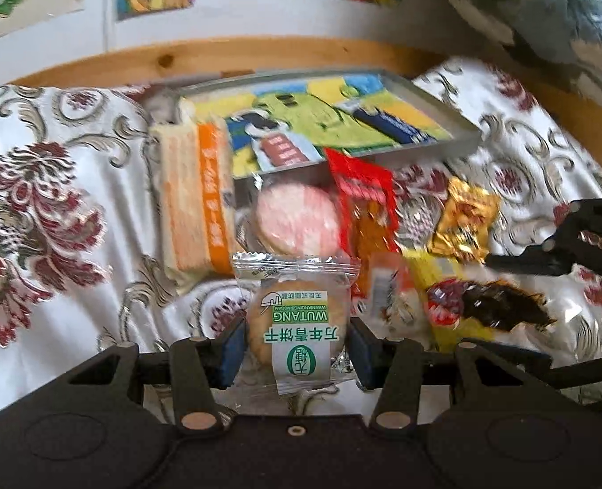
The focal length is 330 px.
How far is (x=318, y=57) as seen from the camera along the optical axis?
474mm

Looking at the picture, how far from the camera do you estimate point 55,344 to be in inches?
5.97

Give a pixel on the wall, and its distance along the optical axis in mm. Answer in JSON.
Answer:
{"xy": [256, 6], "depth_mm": 451}

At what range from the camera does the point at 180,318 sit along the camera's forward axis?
0.716ft

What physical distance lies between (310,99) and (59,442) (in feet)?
1.64

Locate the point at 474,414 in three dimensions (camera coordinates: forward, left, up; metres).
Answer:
(0.056, -0.036, -0.035)

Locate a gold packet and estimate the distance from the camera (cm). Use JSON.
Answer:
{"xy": [463, 224], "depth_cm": 30.2}

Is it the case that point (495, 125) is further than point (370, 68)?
No

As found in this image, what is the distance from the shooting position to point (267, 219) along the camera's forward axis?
24.4cm

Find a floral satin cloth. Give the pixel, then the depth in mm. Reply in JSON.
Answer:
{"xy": [27, 215], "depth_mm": 183}

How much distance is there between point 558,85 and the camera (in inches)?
16.20

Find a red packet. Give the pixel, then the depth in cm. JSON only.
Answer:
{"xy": [361, 188], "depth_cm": 28.4}

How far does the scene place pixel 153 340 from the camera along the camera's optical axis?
19.5 centimetres

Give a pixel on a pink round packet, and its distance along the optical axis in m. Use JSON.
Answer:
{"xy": [297, 219], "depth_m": 0.251}

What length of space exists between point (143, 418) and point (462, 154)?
0.42m

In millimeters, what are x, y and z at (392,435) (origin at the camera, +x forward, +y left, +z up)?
(55, -18, -37)

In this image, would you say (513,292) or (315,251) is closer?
(513,292)

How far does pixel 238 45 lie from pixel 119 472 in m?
0.51

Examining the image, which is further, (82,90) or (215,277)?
(82,90)

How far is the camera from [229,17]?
448 millimetres

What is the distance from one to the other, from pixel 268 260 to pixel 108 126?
10.17 inches

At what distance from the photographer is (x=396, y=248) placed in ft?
0.94

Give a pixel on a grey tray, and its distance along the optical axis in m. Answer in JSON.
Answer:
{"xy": [447, 119], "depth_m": 0.410}
